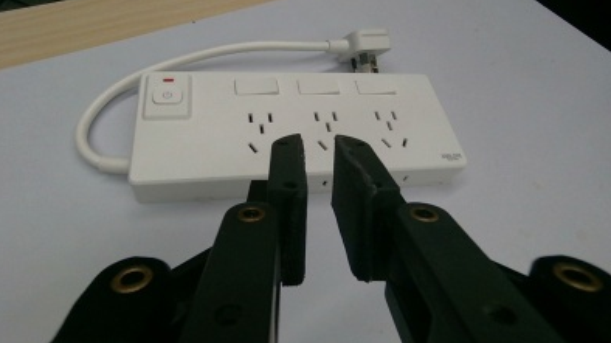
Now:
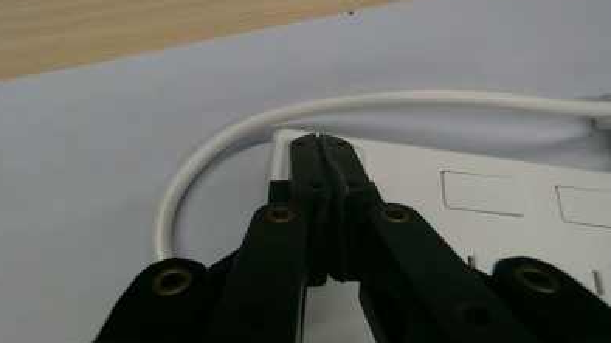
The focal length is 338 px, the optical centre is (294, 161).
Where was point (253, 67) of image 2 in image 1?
[132, 56]
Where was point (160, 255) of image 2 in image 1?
[80, 147]
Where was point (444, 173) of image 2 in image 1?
[235, 80]
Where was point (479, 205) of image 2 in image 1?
[255, 92]
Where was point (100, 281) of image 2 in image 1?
[44, 170]
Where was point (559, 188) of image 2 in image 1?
[298, 80]
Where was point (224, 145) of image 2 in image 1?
[114, 93]
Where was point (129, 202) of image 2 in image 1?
[58, 131]
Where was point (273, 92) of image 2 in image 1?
[146, 67]
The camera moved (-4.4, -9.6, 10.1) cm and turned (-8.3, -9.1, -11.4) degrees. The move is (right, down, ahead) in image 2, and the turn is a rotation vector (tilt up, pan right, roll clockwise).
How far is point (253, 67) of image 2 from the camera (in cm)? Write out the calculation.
In image 1: (132, 56)
Lens distortion: small
With the camera's turn undone = (132, 56) rotated by (8.3, 9.1, 11.4) degrees = (214, -18)
Disparity in y = -18 - 67 = -85 px
Pixels from centre = -18 - 161 = -179 px
Depth = (focal length · move down - pixels from centre · move ahead) / disparity = (338 · (-9.6) - (-179) · 10.1) / (-85) = (-3244.8 - (-1807.9)) / (-85) = -1436.9 / (-85) = 16.9 cm
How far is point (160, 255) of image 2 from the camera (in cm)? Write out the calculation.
In image 1: (80, 147)
Lens distortion: small
With the camera's turn undone = (80, 147) rotated by (8.3, 9.1, 11.4) degrees = (156, 66)
Disparity in y = 66 - 255 = -189 px
Pixels from centre = 66 - 161 = -95 px
Depth = (focal length · move down - pixels from centre · move ahead) / disparity = (338 · (-9.6) - (-95) · 10.1) / (-189) = (-3244.8 - (-959.5)) / (-189) = -2285.3 / (-189) = 12.1 cm
